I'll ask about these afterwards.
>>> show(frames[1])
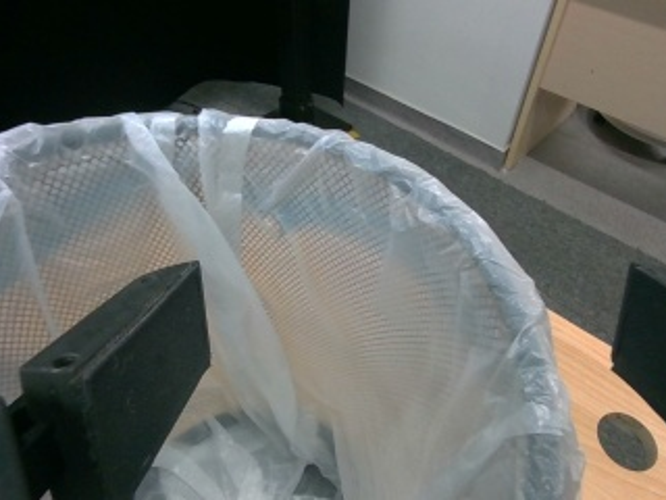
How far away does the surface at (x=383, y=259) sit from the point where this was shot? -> About 20.1 centimetres.
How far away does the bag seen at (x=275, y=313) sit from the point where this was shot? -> Estimated at 28.4 centimetres.
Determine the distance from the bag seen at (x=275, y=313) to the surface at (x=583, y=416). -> It comes to 29.6 centimetres.
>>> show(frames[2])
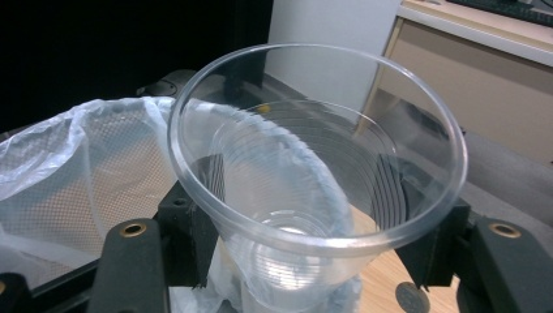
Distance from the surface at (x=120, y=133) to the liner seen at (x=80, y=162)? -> Around 3.7 centimetres.
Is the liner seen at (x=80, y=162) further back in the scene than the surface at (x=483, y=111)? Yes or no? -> No.
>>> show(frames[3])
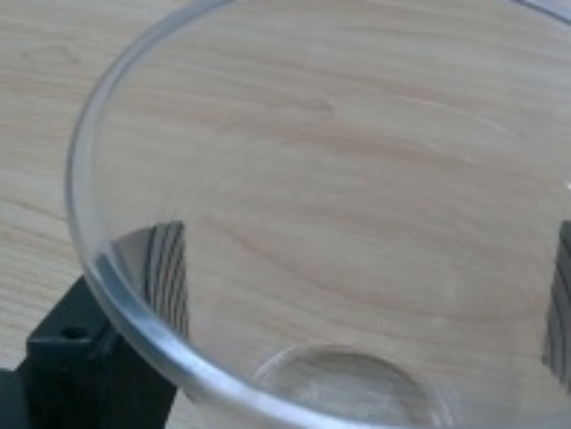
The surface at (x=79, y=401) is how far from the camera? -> It's 7.0 centimetres away.
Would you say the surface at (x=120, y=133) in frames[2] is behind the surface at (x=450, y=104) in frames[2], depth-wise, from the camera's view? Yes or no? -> No.
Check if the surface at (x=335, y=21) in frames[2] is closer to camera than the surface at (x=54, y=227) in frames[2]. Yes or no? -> No.
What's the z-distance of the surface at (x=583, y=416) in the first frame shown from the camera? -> 38.3 centimetres from the camera.
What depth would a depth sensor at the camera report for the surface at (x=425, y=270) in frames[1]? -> 17.8 centimetres.
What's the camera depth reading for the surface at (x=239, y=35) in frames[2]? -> Around 153.8 centimetres.
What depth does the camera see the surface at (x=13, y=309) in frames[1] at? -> 21.5 centimetres or so.
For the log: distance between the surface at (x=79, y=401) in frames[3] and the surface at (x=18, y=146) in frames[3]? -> Approximately 15.0 centimetres.
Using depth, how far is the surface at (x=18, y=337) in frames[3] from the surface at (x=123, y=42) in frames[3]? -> My estimate is 12.2 centimetres.
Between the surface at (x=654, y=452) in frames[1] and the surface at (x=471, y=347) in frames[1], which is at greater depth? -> The surface at (x=654, y=452) in frames[1] is further away.
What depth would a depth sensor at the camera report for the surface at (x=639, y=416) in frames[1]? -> Roughly 38.1 centimetres.
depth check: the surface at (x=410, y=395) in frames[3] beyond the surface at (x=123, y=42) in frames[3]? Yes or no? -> No.
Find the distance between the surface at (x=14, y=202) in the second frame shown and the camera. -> Somewhere near 19.9 centimetres.
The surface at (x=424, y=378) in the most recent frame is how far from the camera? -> About 14.1 centimetres from the camera.
